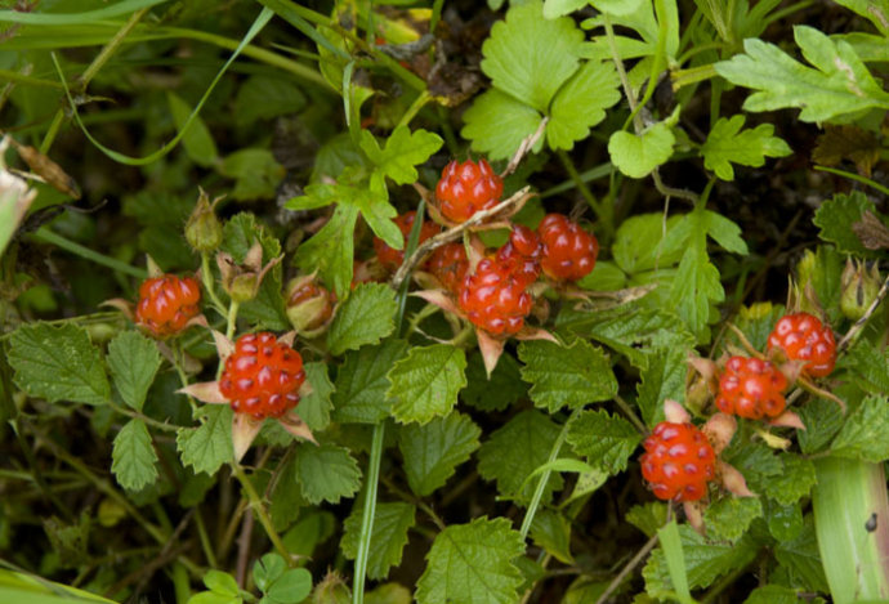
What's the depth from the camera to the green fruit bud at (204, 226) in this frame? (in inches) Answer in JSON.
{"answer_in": 10.0}
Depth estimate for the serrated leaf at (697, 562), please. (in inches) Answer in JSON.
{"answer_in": 9.6}
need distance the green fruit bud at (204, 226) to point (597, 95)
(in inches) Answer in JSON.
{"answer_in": 3.1}
